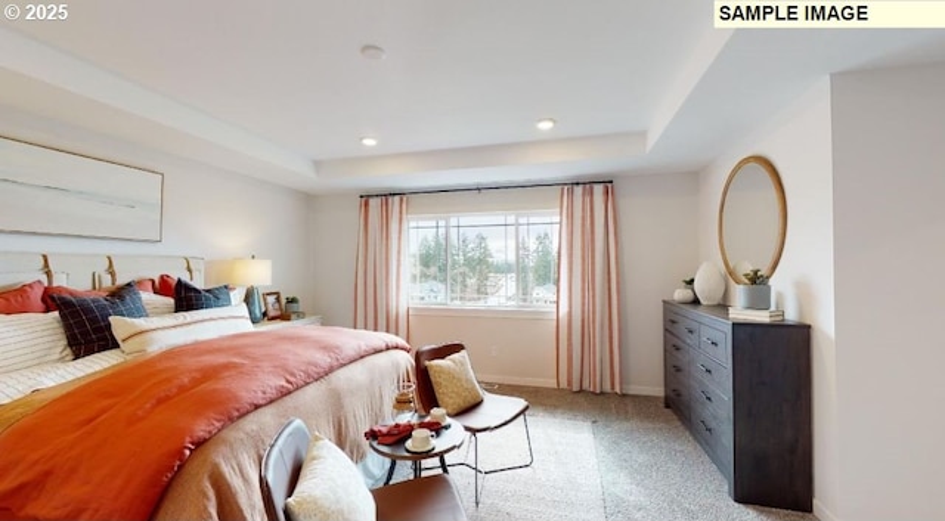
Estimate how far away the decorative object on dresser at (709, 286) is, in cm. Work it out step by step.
Endpoints: (710, 260), (710, 305)
Physical size ≈ 35.9 cm
Apparent size = 305 - 260 = 45 px
Focal length ≈ 410 px
Distance = focal length · physical size / apparent size = 410 · 35.9 / 45 = 327.1 cm
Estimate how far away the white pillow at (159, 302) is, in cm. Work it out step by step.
Endpoints: (143, 304), (174, 304)
Physical size ≈ 20.9 cm
Apparent size = 174 - 143 = 31 px
Distance = focal length · physical size / apparent size = 410 · 20.9 / 31 = 276.4 cm
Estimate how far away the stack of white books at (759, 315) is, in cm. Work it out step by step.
Endpoints: (728, 313), (784, 316)
Physical size ≈ 31.8 cm
Apparent size = √((784 - 728)² + (316 - 313)²) = 56 px
Distance = focal length · physical size / apparent size = 410 · 31.8 / 56 = 232.8 cm
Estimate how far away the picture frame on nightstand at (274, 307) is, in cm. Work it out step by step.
Endpoints: (271, 291), (275, 319)
Physical size ≈ 30.7 cm
Apparent size = √((275 - 271)² + (319 - 291)²) = 28 px
Distance = focal length · physical size / apparent size = 410 · 30.7 / 28 = 449.5 cm
